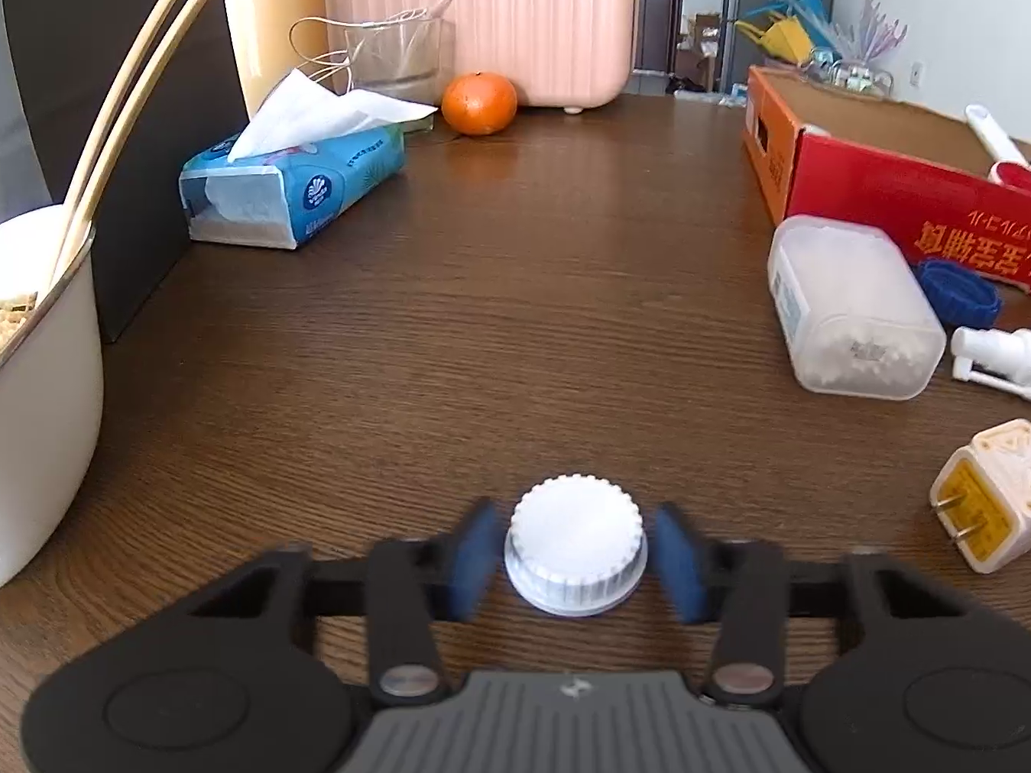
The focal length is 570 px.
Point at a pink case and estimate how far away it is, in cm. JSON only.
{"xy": [541, 11], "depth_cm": 44.2}
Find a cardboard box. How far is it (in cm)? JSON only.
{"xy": [906, 169], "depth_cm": 27.1}
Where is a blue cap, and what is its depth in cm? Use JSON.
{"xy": [961, 297], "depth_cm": 26.9}
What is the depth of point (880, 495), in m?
0.18
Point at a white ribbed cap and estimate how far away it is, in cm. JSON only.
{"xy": [575, 541], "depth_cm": 14.6}
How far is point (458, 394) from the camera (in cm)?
21.6
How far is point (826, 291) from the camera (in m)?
0.21
